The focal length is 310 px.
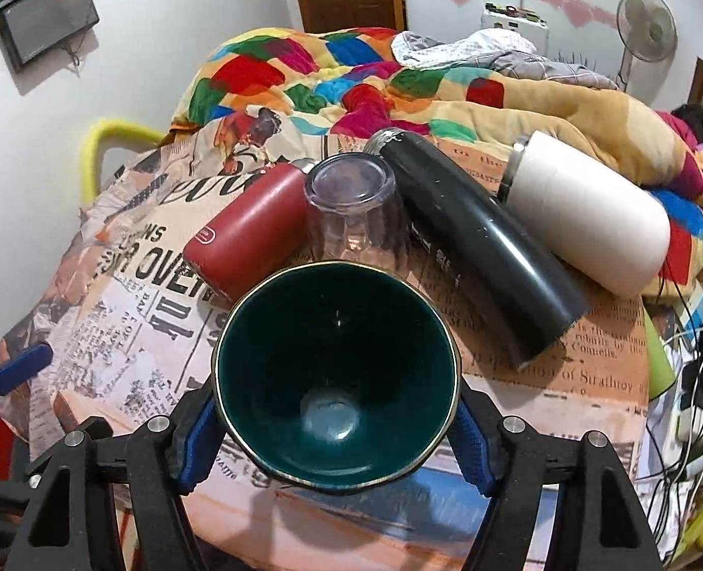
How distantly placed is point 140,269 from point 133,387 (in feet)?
0.430

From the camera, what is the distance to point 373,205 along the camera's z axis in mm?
163

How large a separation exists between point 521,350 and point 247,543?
200 mm

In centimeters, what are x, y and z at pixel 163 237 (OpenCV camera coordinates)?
(-20.5, -5.3, 29.7)

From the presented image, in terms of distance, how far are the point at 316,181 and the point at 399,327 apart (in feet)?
0.346

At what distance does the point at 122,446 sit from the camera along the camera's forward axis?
62 mm

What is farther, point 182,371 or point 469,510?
point 182,371

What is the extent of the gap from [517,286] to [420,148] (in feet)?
0.403

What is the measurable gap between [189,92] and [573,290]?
35.18 inches

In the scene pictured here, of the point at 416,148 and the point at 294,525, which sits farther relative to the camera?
the point at 416,148

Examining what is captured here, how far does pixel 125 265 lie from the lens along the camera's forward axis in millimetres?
283

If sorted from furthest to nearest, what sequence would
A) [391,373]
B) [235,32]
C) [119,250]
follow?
[235,32] → [119,250] → [391,373]

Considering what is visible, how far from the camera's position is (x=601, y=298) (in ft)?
0.631

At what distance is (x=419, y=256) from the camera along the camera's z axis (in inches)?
9.27

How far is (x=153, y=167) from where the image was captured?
583mm

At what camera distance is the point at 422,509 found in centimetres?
14.4

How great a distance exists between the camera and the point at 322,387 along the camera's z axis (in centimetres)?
13.4

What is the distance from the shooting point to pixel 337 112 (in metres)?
0.587

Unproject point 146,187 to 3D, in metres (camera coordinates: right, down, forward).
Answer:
(-0.424, -0.207, 0.532)

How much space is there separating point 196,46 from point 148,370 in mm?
1810

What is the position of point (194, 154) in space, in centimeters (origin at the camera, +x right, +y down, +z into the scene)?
(-32.8, -27.8, 56.1)

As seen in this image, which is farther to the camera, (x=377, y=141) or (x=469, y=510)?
(x=377, y=141)

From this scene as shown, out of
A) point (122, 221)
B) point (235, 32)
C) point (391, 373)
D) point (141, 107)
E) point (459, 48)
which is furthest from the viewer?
point (235, 32)
